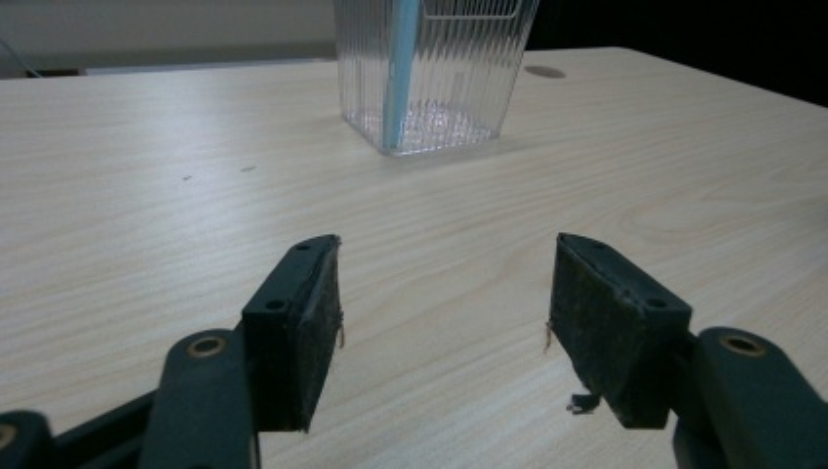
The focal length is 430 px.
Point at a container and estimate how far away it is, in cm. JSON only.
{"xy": [430, 67], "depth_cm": 24.8}
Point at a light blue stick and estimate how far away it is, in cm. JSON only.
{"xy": [397, 67], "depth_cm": 24.1}
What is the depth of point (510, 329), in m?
0.170
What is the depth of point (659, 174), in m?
0.305
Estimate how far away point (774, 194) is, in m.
0.300
